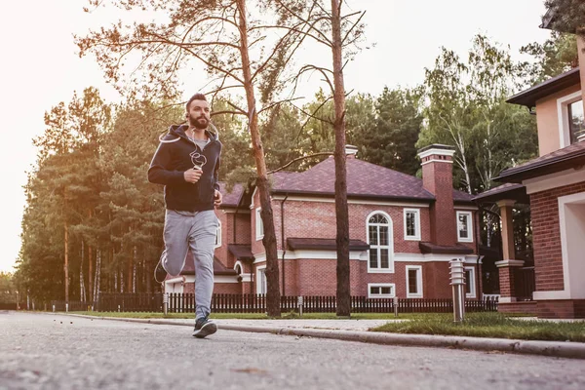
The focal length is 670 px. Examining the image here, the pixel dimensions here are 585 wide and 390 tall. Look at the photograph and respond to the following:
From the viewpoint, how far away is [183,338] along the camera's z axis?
25.2ft

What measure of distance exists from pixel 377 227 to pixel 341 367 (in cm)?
3263

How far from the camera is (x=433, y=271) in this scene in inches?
1459

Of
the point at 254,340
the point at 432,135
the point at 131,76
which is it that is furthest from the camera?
the point at 432,135

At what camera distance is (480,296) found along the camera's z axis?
125 feet

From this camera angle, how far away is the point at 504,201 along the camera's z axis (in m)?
22.9

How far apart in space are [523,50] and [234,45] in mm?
31597

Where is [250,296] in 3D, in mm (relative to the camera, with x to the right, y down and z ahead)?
(-1820, 4372, 28734)

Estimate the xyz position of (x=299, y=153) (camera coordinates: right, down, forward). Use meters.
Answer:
(0.63, -3.55, 57.41)

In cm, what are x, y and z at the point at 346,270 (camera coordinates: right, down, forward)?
(165, 230, 2041)

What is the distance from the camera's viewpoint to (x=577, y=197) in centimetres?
1416

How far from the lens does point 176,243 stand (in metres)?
7.79

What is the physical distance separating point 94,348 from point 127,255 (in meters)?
44.8

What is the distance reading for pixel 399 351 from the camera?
657 centimetres

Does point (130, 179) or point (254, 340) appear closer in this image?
point (254, 340)

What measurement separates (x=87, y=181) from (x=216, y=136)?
154ft

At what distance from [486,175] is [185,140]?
130 ft

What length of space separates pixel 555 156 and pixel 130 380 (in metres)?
12.7

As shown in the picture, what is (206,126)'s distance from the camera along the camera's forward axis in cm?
793

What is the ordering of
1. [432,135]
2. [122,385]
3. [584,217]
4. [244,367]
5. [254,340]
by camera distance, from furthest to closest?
1. [432,135]
2. [584,217]
3. [254,340]
4. [244,367]
5. [122,385]

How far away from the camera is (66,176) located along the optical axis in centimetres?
5088

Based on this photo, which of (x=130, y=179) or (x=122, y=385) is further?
(x=130, y=179)
